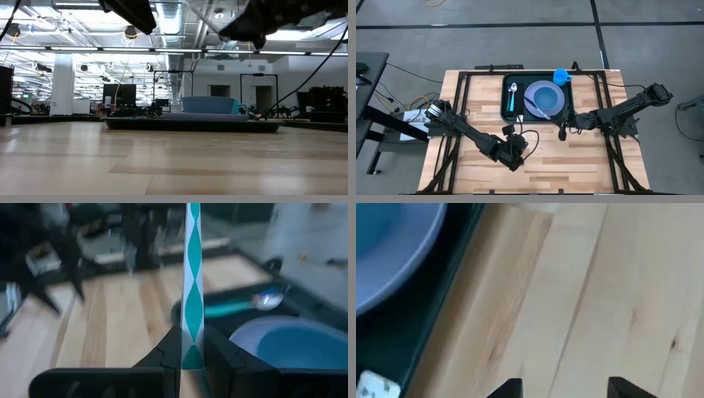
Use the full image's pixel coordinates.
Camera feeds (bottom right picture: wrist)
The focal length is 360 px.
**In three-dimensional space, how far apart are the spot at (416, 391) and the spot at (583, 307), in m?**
Best guess: 0.154 metres.

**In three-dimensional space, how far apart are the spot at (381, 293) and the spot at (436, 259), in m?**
Best guess: 0.069 metres.

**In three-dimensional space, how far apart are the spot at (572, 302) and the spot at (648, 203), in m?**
Best guess: 0.114 metres.

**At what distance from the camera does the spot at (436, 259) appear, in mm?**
342 millimetres from the camera.

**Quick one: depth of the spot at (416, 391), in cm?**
The camera is 29.2 centimetres from the spot at (416, 391).

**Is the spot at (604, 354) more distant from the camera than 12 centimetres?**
Yes.

